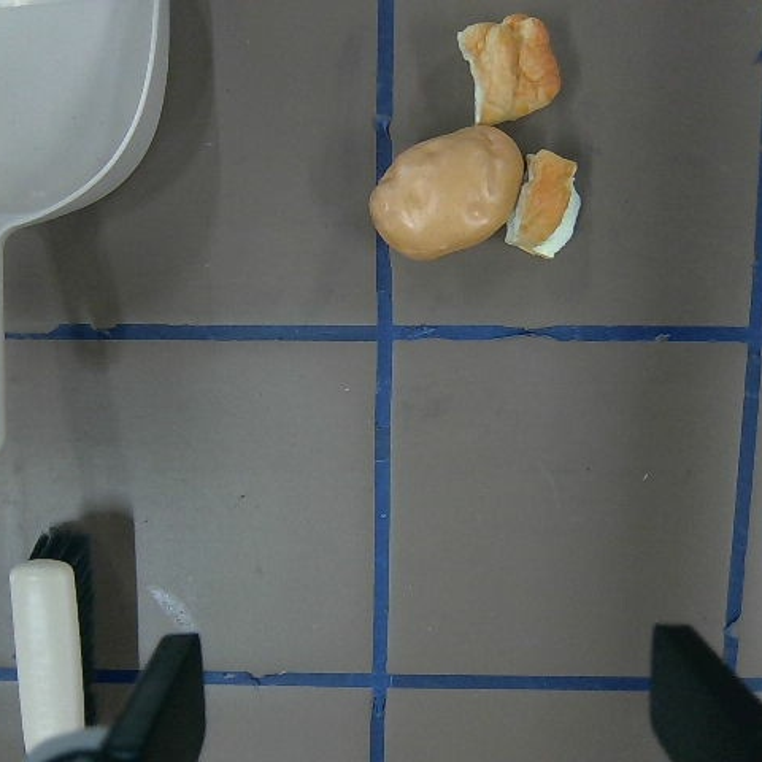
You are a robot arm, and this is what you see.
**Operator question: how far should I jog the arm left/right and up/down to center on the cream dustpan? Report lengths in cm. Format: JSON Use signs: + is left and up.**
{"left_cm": 24.0, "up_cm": 19.2}

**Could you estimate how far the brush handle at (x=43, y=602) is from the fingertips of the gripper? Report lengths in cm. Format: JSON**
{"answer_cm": 36.1}

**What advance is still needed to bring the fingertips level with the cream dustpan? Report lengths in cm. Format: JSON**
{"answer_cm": 32.5}

